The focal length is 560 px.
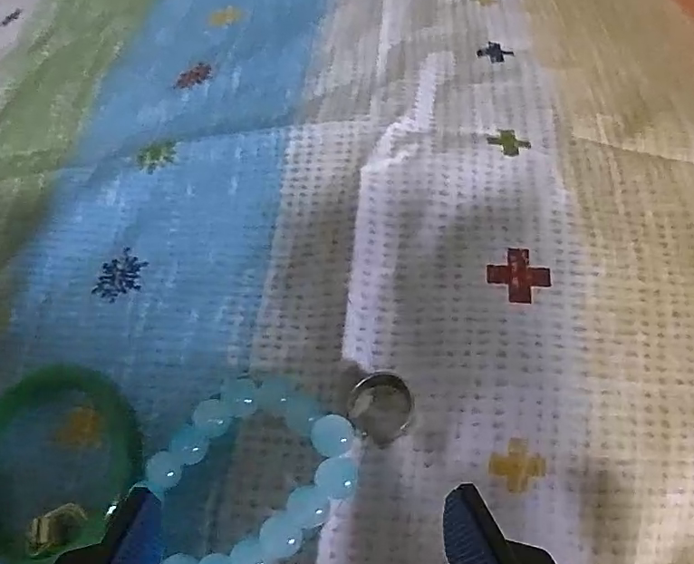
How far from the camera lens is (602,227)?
17.7 centimetres

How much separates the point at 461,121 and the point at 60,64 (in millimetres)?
241

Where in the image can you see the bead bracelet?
[259,485]

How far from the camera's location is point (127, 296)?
19.2 cm

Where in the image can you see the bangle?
(55,466)

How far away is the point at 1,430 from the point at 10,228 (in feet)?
0.33

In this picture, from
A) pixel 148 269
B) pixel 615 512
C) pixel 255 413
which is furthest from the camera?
pixel 148 269

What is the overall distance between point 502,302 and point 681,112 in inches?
5.24

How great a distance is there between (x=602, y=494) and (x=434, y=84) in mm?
169

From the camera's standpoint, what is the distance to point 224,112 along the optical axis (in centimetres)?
23.5

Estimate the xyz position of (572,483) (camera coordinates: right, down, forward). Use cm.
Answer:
(6.3, 5.3, 13.8)

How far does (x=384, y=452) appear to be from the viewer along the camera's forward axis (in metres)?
0.15

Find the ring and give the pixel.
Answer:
[381,402]

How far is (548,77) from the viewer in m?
0.22

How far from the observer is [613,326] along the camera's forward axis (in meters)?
0.16

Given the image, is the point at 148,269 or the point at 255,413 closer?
the point at 255,413

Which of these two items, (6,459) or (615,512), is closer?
(615,512)

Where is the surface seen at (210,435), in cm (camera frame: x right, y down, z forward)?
(-4.1, 4.5, 15.8)

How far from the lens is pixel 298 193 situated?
0.663 ft

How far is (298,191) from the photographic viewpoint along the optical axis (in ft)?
0.67

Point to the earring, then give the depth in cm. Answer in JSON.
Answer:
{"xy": [55, 525], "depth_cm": 14.7}
